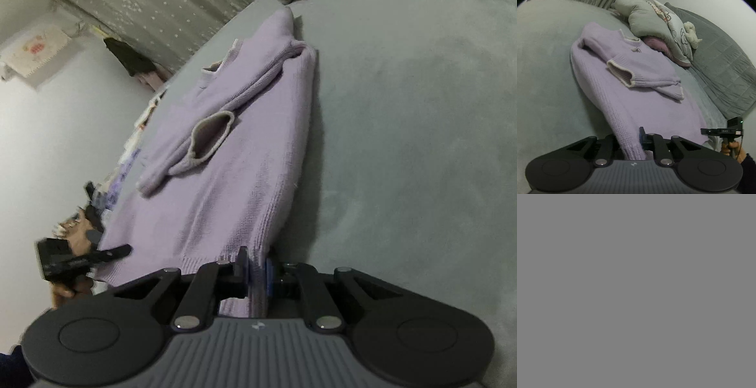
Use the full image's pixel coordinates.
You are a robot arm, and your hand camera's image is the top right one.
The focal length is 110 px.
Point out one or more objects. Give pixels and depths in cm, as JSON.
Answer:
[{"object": "wide bed", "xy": [547, 89], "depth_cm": 12.5}, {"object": "small cream plush toy", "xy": [691, 32], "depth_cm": 74.9}, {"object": "bunched quilt", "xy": [651, 20], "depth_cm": 60.5}, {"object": "lilac knit sweater", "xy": [636, 107], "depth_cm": 19.6}]

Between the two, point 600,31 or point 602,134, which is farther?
point 600,31

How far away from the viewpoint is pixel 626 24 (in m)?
0.83

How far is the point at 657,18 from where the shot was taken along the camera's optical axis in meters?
0.62

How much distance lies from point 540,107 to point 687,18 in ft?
5.12

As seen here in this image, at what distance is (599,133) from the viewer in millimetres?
140

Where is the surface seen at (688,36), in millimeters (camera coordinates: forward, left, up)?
(722, -456, 565)

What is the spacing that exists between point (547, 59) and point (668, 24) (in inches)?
32.89

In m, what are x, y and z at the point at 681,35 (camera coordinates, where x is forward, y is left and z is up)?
(0.672, -0.365, 0.521)

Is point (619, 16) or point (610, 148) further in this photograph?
point (619, 16)

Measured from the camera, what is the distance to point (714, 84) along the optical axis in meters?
0.77

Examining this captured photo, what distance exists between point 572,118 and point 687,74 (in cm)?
86.6

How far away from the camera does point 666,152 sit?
0.07 meters

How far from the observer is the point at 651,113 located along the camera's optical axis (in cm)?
21.0

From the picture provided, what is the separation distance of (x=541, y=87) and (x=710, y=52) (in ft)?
3.87

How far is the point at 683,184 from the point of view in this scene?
0.129ft

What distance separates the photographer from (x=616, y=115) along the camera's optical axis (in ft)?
0.39

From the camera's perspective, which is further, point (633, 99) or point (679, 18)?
point (679, 18)
